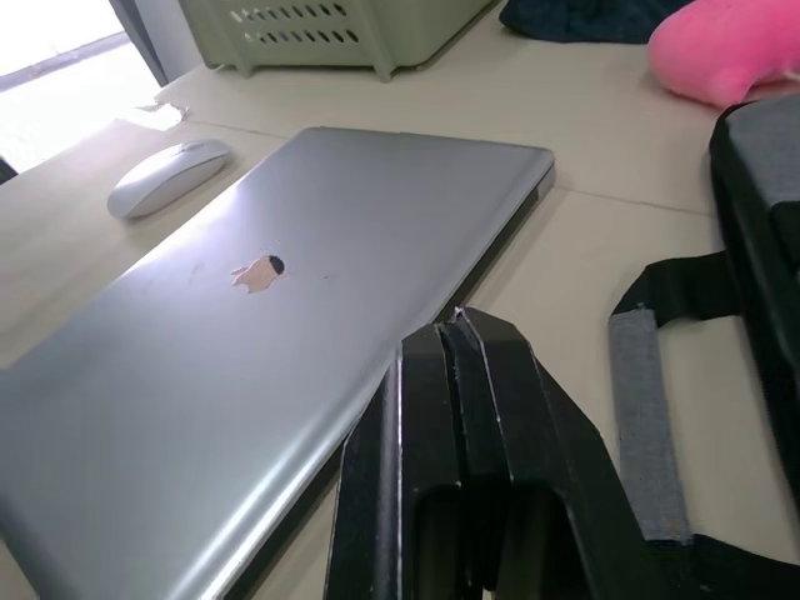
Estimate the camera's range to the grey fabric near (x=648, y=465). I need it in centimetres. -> The range from the camera to the grey fabric near (x=648, y=465) is 16.5 cm.
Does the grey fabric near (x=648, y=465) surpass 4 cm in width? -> no
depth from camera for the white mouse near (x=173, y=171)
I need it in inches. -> Along the camera's viewing axis, the white mouse near (x=173, y=171) is 15.8 in out.
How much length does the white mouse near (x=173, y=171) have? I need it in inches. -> Lengthwise, the white mouse near (x=173, y=171) comes in at around 4.3 in.
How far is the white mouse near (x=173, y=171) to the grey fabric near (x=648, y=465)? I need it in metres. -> From the white mouse near (x=173, y=171) to the grey fabric near (x=648, y=465) it is 0.392 m.
